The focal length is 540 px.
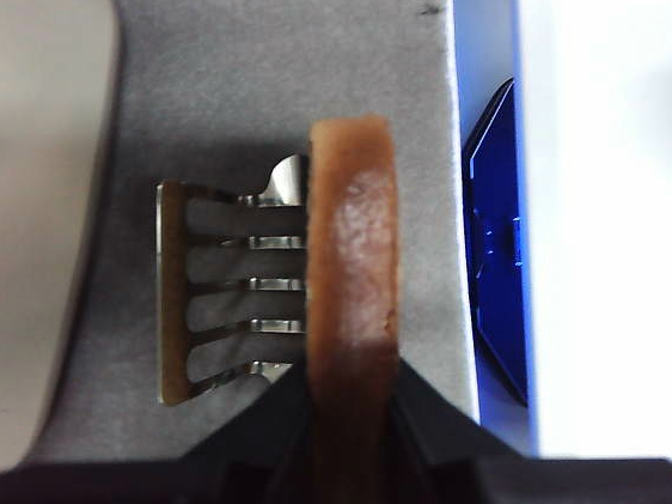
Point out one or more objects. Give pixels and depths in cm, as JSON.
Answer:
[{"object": "rack", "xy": [172, 295], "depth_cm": 19.6}]

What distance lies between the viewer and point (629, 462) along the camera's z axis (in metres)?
0.056

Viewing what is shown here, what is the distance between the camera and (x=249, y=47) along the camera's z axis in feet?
0.827

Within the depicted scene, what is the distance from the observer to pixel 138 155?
262mm

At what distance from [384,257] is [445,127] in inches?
6.15

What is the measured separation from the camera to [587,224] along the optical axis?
0.737 ft

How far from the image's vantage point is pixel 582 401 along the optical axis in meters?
0.225

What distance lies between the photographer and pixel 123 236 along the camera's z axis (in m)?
0.264

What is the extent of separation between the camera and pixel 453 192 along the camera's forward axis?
234mm

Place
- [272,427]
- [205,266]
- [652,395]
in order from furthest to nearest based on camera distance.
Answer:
[205,266], [652,395], [272,427]

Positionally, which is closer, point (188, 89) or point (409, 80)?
point (409, 80)

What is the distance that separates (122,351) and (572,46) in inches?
9.65

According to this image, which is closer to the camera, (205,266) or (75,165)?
(75,165)

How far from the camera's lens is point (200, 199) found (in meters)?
0.254

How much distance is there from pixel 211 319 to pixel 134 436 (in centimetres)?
6.8

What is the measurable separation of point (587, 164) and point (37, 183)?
21.9 centimetres

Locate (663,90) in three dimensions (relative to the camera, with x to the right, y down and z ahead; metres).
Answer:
(0.134, -0.066, 0.220)

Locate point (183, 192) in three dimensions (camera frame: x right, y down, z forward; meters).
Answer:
(-0.068, -0.027, 0.244)
